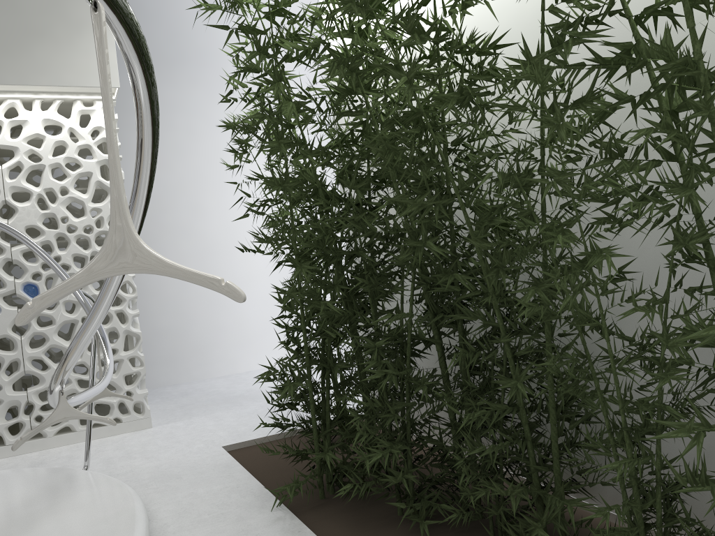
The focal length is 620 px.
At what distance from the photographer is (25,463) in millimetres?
5080

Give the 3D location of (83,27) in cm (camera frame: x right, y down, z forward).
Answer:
(-237, -208, 535)

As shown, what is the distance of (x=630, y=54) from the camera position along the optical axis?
7.56 feet

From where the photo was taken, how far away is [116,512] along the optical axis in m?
3.35

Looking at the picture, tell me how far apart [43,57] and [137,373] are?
114 inches

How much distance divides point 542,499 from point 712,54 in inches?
77.2

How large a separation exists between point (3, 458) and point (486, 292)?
465 cm

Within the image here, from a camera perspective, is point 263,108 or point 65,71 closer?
point 263,108

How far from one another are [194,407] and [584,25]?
5522mm

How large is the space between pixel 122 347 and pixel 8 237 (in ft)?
6.10

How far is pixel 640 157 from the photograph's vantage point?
2.71 metres

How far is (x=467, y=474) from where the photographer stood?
9.56 feet

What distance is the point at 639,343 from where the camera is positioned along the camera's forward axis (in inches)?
82.5

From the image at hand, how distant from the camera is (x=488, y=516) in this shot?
304cm

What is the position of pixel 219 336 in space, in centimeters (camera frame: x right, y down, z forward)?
(-188, 93, 844)

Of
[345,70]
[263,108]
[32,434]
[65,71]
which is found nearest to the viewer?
[32,434]

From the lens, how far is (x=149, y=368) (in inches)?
316

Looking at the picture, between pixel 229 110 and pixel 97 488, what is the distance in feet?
19.7

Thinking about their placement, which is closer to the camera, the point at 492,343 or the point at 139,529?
the point at 492,343

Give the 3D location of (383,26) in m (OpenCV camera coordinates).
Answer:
(0.15, -1.38, 3.54)

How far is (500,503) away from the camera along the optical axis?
9.49 feet

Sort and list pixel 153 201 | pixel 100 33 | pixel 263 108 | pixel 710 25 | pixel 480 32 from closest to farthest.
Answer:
pixel 100 33, pixel 710 25, pixel 263 108, pixel 480 32, pixel 153 201

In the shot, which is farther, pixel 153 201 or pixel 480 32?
pixel 153 201
